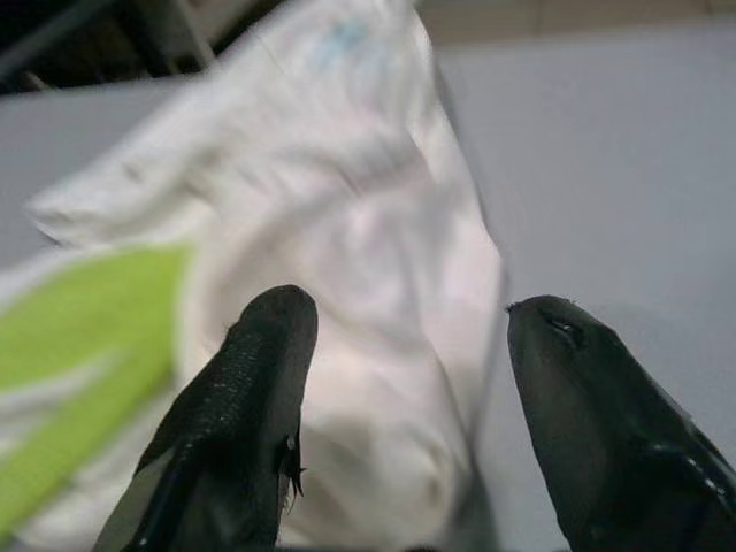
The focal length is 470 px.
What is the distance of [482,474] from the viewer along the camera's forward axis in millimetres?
133

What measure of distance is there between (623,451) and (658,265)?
128 millimetres

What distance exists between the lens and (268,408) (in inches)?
2.60

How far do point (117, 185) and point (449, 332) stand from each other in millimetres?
194

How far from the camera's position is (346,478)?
0.120 m

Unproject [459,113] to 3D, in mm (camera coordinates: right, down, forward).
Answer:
(48, -88, 255)

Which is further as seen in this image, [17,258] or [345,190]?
[17,258]

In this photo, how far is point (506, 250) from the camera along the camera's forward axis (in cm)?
18.6

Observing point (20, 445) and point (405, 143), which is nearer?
point (20, 445)

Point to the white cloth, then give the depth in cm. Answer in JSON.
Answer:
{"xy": [346, 289], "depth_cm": 16.0}

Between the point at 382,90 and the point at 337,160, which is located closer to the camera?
the point at 337,160

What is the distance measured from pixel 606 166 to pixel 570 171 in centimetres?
1.5

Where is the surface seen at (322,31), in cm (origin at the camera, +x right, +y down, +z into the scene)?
(-2.8, -14.1, 27.3)

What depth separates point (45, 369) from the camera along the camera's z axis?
0.171 meters

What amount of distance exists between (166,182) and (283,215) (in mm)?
107

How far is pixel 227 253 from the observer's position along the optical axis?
0.156 meters

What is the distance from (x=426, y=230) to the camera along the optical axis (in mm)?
184

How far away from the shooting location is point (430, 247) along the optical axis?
0.181m
